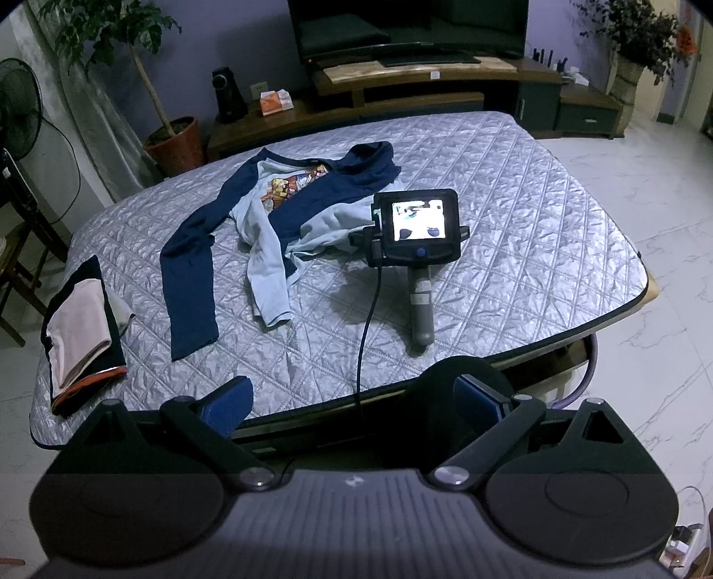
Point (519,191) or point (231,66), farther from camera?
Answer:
point (231,66)
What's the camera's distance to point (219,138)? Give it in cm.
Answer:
104.9
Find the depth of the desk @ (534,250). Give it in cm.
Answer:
44.9
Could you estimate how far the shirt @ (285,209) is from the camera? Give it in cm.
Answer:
51.3
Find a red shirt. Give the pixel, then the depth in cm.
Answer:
Not in frame.
